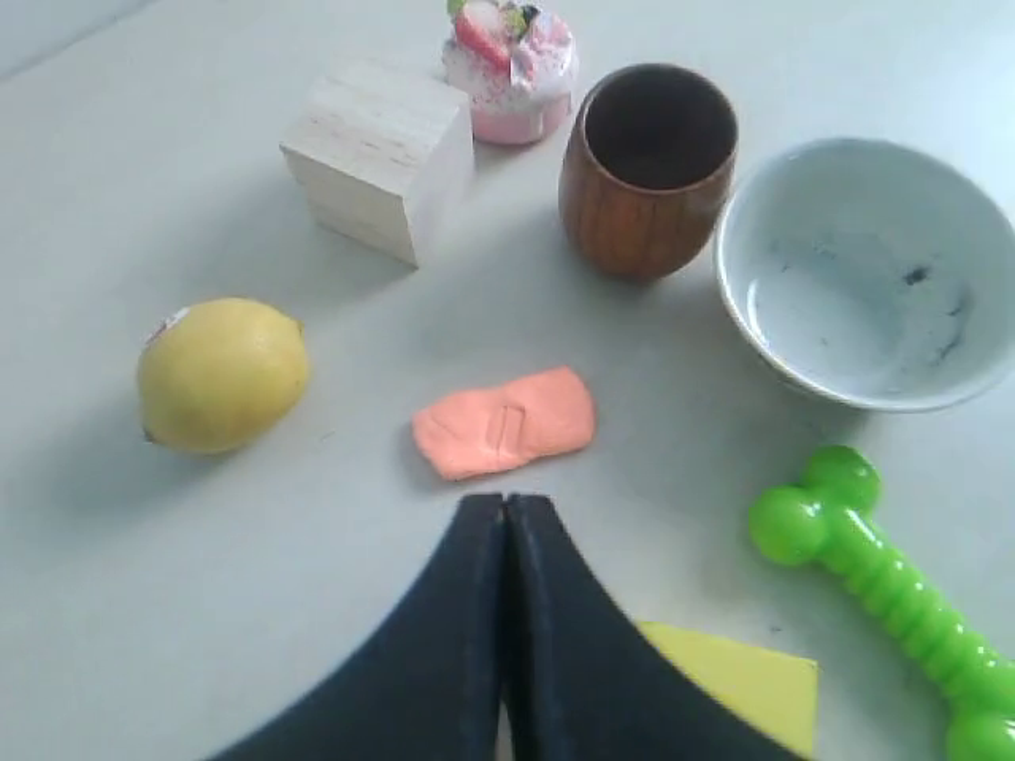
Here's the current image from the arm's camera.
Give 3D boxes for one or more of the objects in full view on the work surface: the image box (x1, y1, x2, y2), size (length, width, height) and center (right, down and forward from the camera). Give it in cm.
- yellow lemon: [136, 298, 309, 453]; [6.2, 5.6, 5.7]; [-11.4, 0.2, 32.7] cm
- white wooden block: [281, 60, 474, 266]; [6.6, 6.4, 6.2]; [-5.6, -9.9, 36.3] cm
- brown wooden cup: [558, 63, 737, 281]; [7.4, 6.6, 7.9]; [6.0, -8.5, 34.8] cm

